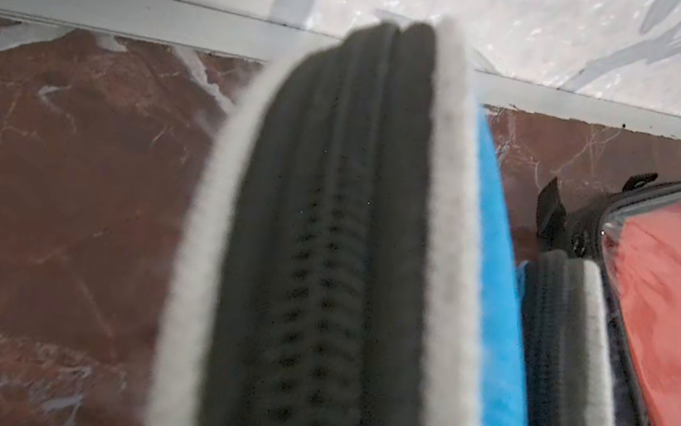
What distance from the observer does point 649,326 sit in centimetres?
29.2

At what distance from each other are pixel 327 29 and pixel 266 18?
3.2 centimetres

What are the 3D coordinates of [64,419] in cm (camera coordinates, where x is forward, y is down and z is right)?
(18.7, 6.6, -9.2)

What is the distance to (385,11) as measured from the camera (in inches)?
11.90

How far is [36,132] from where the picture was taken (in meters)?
0.21

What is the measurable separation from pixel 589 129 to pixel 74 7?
11.46 inches

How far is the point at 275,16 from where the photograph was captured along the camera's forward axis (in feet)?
0.96

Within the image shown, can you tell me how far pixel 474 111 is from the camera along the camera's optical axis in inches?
2.83

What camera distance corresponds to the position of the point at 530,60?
1.171ft

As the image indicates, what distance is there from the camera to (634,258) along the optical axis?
30.3 centimetres

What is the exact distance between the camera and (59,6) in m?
0.24

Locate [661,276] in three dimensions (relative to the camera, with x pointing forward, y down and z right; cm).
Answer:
(31.0, 3.5, 18.8)

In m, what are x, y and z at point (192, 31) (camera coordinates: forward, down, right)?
(0.259, -0.070, -0.062)

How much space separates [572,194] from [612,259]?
0.06 meters

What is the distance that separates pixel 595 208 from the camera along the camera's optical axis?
309 mm

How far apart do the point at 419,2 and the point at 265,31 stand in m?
0.08

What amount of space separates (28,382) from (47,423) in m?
0.01

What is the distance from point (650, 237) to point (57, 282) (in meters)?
0.30
